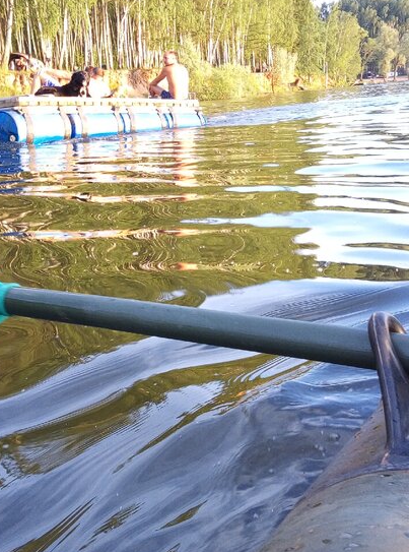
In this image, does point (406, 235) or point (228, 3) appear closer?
point (406, 235)

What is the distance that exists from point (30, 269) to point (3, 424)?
153cm

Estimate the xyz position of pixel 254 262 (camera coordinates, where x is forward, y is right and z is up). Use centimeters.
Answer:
(362, 24, 7)

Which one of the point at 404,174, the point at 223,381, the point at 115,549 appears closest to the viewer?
the point at 115,549

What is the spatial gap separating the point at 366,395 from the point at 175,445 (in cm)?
58

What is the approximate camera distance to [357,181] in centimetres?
626

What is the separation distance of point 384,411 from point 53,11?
3166 centimetres

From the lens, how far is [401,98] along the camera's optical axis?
2412 cm

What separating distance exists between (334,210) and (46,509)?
3576 millimetres

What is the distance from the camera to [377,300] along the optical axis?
117 inches

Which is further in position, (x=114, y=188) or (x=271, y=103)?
(x=271, y=103)

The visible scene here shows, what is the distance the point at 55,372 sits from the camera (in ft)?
8.05

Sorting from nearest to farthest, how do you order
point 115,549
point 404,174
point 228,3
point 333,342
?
point 333,342 < point 115,549 < point 404,174 < point 228,3

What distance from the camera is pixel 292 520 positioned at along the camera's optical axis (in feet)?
3.23

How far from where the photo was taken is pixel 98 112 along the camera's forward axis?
40.0 ft

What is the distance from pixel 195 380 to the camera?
2382 millimetres

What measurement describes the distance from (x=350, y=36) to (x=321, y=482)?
7712 cm

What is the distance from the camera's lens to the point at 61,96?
12802 mm

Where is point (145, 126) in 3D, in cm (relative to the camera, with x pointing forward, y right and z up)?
(1342, -108, 274)

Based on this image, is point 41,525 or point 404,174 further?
point 404,174

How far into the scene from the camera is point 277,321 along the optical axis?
119 centimetres

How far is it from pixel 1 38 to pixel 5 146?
22.6 meters

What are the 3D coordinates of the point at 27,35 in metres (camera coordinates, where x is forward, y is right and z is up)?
(31.49, -7.67, 10.47)
